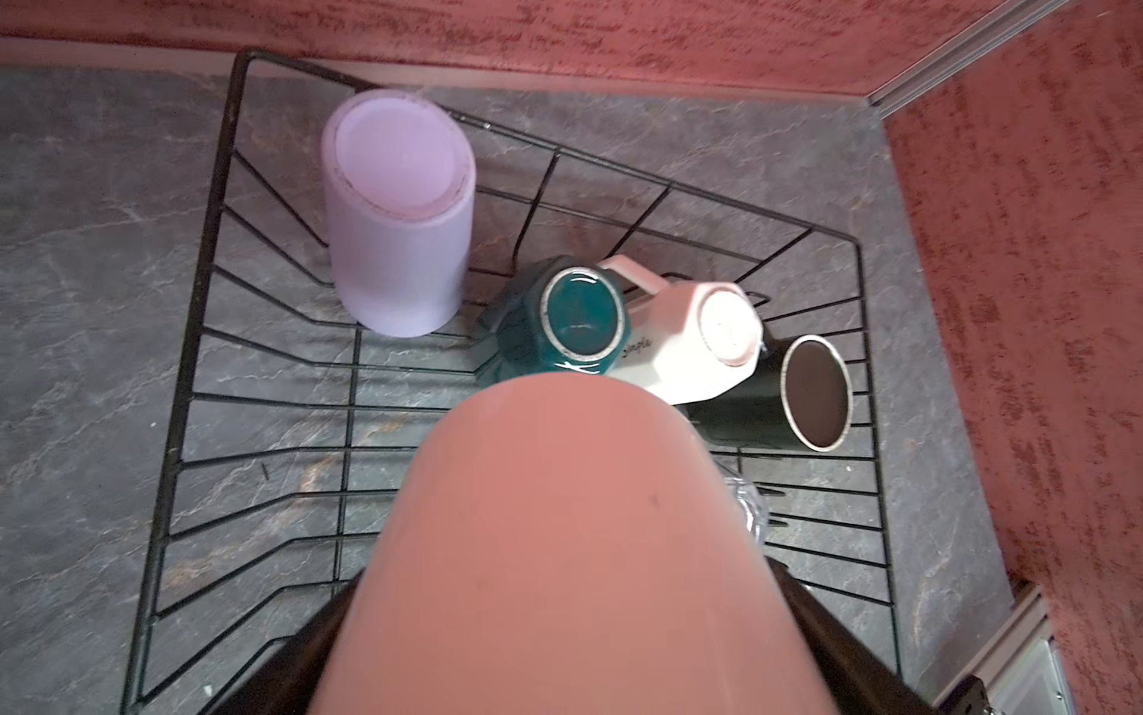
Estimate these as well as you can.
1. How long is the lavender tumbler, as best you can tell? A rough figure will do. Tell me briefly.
Somewhere around 0.13 m.
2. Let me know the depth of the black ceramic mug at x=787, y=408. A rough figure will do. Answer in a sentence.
It's roughly 0.27 m from the lens.
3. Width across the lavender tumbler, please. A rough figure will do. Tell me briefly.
Roughly 0.06 m.
